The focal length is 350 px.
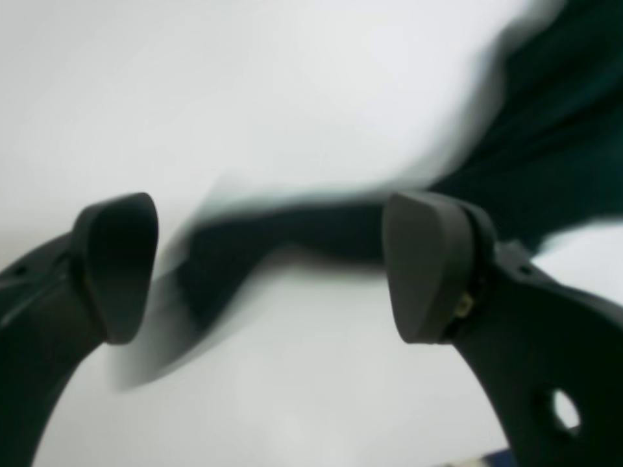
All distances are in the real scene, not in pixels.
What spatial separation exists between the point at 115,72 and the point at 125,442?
212mm

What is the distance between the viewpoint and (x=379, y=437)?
0.739 feet

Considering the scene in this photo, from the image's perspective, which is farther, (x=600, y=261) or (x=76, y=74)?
(x=600, y=261)

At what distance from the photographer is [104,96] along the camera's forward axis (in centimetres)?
19.4

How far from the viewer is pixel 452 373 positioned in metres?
0.242

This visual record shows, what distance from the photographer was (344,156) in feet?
0.744

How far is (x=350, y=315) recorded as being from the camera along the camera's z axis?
8.83 inches

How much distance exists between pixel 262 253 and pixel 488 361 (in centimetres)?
15.1

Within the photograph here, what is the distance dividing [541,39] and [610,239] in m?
0.147

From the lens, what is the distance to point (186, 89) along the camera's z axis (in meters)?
0.204

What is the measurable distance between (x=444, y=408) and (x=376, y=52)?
236mm

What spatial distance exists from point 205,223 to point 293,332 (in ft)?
0.279

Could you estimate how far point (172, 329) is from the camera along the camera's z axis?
198mm

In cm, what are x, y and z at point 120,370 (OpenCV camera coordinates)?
(-10.9, 7.8, 19.1)

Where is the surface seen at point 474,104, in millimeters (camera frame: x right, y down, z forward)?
(108, -87, 248)

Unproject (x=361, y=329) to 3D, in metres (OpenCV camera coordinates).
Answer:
(0.031, 0.061, 0.226)

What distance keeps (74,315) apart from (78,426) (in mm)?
167

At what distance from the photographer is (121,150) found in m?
0.196

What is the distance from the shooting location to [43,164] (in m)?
0.186
